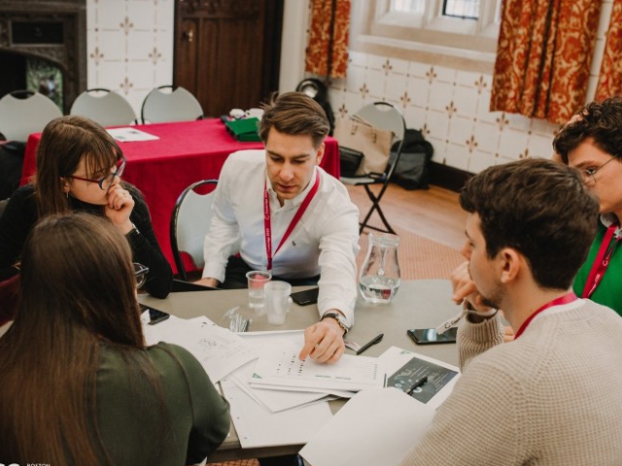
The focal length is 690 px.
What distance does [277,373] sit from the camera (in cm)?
157

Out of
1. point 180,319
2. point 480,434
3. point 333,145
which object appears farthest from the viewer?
point 333,145

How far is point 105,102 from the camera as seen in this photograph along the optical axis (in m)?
4.54

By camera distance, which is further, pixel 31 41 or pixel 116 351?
pixel 31 41

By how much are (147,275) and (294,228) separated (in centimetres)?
61

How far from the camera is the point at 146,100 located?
4794 mm

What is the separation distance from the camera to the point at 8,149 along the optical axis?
3.72 m

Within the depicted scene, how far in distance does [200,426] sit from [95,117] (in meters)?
3.66

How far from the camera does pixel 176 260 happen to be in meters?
2.47

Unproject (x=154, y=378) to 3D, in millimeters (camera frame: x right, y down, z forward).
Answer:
(-252, 234, 1097)

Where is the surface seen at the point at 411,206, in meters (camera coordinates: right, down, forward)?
(0.79, -0.21, 5.47)

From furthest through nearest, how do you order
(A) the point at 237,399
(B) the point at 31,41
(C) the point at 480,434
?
1. (B) the point at 31,41
2. (A) the point at 237,399
3. (C) the point at 480,434

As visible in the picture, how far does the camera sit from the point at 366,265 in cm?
202

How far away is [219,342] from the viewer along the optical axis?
5.51ft

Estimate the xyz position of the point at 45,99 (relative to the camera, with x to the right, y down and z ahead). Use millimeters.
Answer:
(-1629, -818, 4201)

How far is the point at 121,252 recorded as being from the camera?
1.11 m

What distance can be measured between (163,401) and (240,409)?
14.3 inches

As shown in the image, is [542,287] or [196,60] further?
[196,60]

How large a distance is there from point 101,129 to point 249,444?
1.17 metres

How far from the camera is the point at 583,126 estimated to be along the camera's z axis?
6.05ft

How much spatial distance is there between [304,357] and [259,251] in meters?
0.92

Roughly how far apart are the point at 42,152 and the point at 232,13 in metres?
4.80
